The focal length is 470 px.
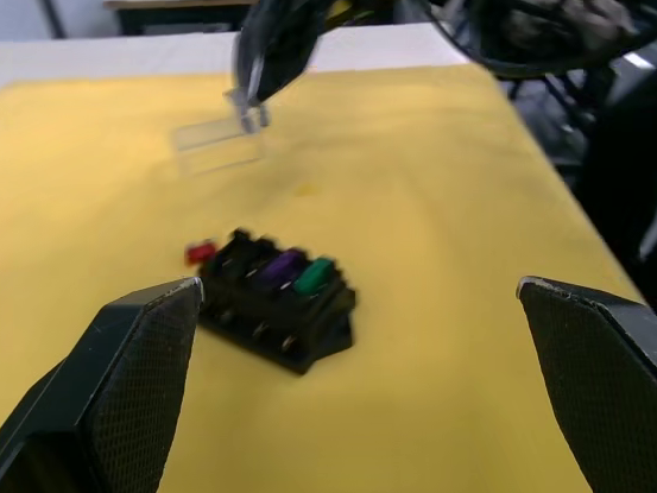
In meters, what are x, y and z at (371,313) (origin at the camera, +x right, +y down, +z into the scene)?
(0.019, 0.029, 0.206)

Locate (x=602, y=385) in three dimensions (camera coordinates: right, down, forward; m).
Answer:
(0.043, 0.022, 0.073)

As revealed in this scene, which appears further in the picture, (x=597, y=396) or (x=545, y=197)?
(x=545, y=197)

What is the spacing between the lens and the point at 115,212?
0.28m

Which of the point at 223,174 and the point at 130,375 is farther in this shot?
the point at 223,174

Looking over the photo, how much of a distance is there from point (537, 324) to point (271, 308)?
0.347 ft

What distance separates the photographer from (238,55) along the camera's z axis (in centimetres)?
22.3

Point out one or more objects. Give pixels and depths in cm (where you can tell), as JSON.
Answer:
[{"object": "purple fuse", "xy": [282, 265], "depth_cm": 18.8}, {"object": "green fuse", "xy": [316, 276], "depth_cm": 17.9}, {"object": "clear cover", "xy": [219, 147]}]

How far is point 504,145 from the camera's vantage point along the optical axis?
324mm

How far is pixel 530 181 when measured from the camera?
28.9cm

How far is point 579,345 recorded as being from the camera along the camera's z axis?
80 millimetres

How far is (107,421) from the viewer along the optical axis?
59mm

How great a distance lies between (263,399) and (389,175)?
17.3cm

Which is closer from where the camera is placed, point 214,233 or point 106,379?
point 106,379

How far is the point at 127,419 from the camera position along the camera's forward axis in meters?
0.06

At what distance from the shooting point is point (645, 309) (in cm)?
7.4

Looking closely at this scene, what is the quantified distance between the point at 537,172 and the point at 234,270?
0.21 meters
